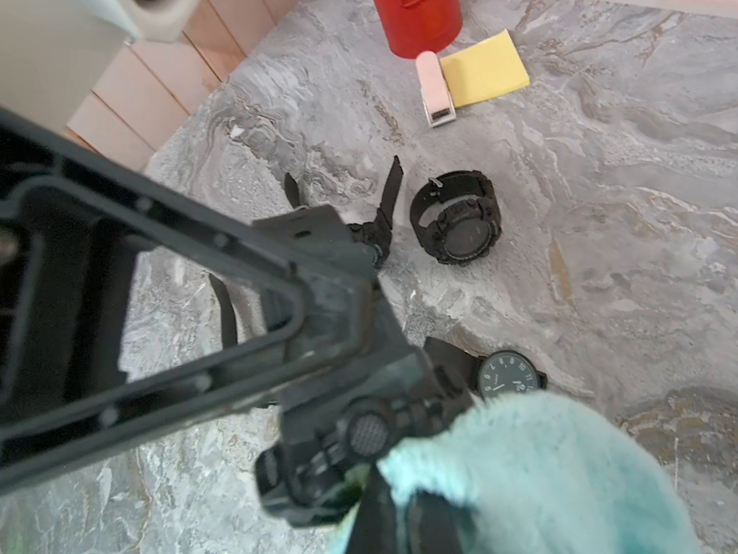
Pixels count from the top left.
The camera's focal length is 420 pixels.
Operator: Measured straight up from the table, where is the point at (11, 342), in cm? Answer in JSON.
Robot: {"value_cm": 25.4}
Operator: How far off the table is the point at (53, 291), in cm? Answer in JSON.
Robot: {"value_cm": 25.2}
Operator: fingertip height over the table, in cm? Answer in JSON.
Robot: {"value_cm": 19.9}
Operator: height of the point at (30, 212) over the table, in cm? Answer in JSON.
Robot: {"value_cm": 26.3}
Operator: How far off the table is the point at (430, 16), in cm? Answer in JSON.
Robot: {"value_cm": 3.9}
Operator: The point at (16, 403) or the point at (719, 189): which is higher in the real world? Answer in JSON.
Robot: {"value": "point at (16, 403)"}
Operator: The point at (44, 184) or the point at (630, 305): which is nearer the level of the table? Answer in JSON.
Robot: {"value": "point at (630, 305)"}
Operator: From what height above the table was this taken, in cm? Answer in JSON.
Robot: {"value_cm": 30.3}
